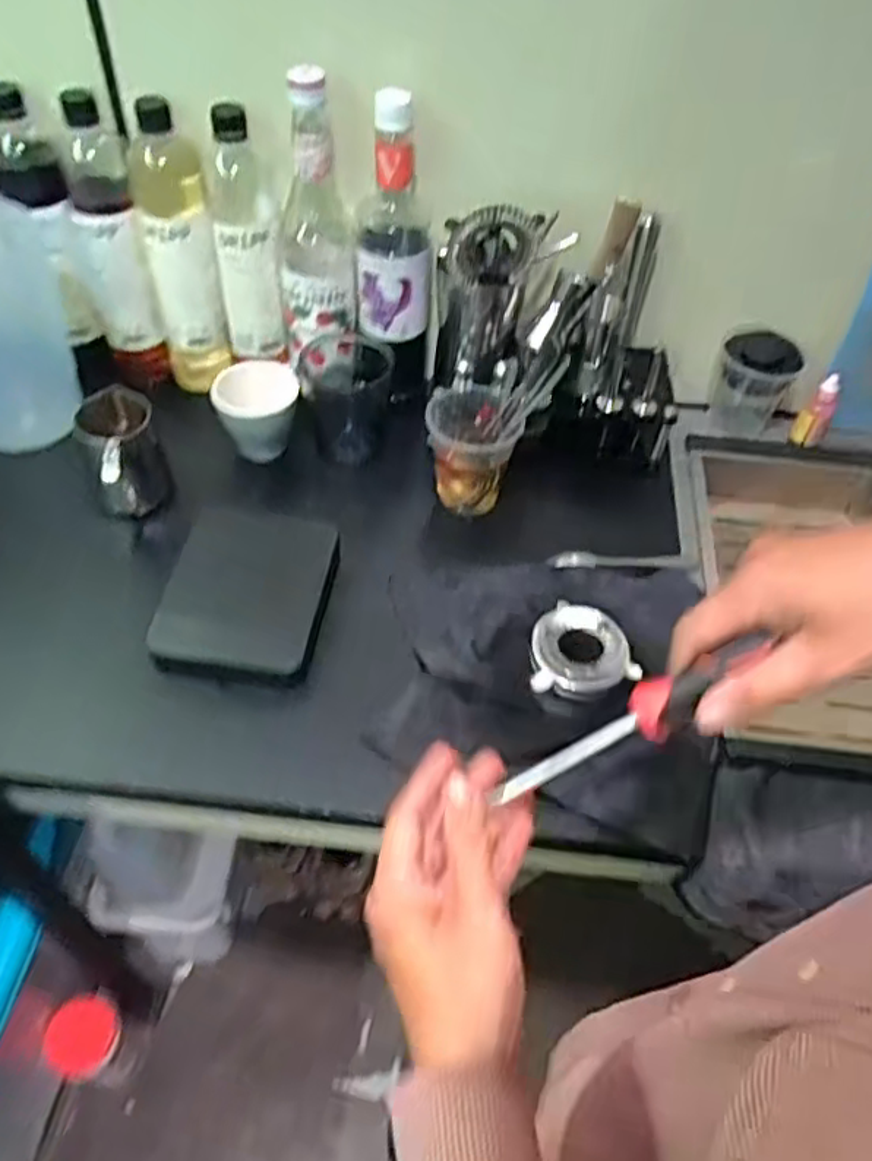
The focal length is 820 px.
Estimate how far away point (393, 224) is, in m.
0.72
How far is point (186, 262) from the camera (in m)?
0.75
